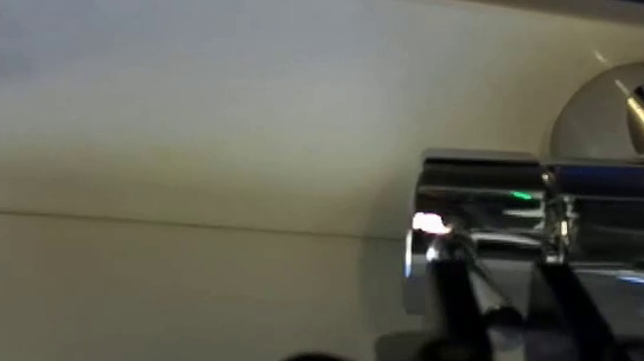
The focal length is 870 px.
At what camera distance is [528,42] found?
28.4 cm

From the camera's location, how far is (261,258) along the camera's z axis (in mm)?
302

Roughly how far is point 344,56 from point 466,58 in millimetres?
41

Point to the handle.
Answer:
(499,292)

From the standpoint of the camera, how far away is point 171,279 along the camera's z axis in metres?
0.284

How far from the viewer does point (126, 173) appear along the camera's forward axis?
0.946 ft

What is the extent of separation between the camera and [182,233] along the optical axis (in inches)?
11.93

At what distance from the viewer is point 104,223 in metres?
0.298

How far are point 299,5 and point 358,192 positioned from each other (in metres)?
0.076

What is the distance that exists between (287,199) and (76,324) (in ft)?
0.279

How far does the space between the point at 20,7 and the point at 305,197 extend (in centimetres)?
11.2

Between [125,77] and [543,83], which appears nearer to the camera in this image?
[125,77]

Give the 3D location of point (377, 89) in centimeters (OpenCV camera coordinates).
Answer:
(1.8, -3.0, 28.5)

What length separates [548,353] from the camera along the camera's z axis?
0.160 meters

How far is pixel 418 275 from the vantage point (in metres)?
0.231

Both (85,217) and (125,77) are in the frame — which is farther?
(85,217)

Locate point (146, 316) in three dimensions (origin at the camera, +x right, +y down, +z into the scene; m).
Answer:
(-0.054, 0.042, 0.268)

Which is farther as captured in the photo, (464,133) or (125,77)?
(464,133)
